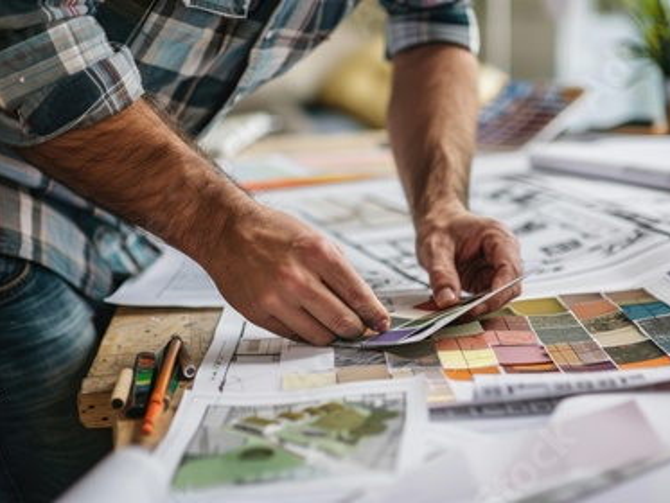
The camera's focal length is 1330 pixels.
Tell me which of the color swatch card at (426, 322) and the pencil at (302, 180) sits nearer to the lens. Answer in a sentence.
Between the pencil at (302, 180) and the color swatch card at (426, 322), the nearer to the camera turns out to be the color swatch card.
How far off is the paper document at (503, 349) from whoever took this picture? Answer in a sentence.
From the viewpoint of this photo, the paper document at (503, 349) is 873 mm away.
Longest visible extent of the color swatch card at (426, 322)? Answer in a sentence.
The span of the color swatch card at (426, 322) along its longest direction is 136 mm.
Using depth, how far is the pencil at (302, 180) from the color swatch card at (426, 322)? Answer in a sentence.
The estimated distance from the color swatch card at (426, 322) to the pencil at (302, 180) is 596 mm.
